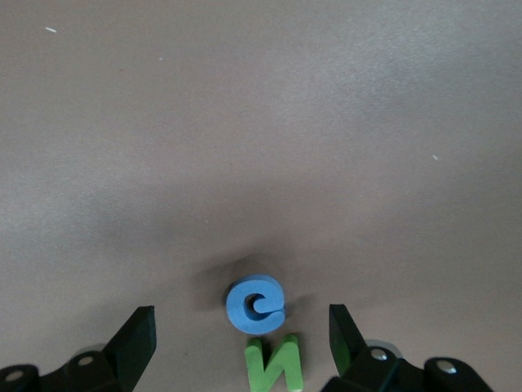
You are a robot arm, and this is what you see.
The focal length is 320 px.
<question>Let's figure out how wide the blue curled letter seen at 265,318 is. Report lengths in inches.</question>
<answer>1.2 in.</answer>
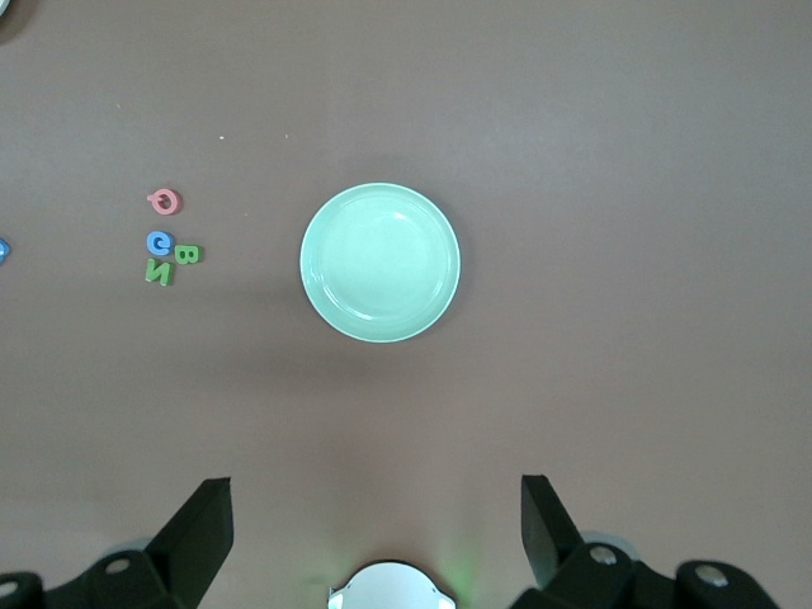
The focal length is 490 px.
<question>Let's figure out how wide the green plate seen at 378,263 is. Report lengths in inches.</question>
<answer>7.8 in.</answer>
